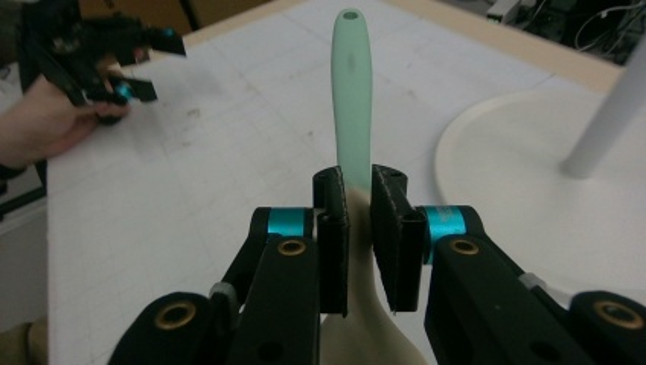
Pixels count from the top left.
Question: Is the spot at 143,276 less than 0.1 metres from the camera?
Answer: No

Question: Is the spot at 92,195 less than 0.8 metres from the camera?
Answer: Yes

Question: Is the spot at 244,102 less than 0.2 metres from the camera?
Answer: No

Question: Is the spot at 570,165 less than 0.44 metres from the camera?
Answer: Yes

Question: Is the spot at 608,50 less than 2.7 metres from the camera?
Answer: Yes

